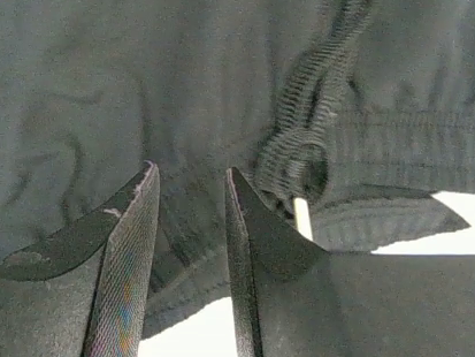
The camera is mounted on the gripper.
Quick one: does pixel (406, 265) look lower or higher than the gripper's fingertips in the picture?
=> lower
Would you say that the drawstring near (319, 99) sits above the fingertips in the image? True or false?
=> true
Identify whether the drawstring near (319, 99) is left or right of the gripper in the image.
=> right
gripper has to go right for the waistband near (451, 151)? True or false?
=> true
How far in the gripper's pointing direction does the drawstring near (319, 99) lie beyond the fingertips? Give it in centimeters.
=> 6.1
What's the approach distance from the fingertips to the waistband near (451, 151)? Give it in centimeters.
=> 5.6
